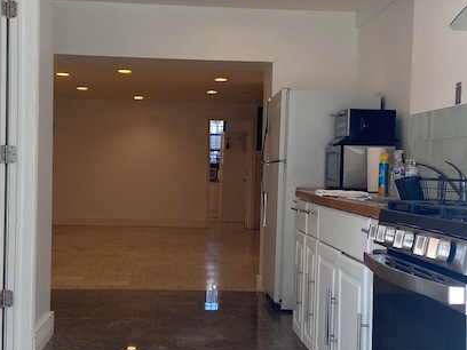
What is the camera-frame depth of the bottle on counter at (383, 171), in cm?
416.0
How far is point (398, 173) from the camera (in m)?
4.059
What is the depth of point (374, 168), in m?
4.520
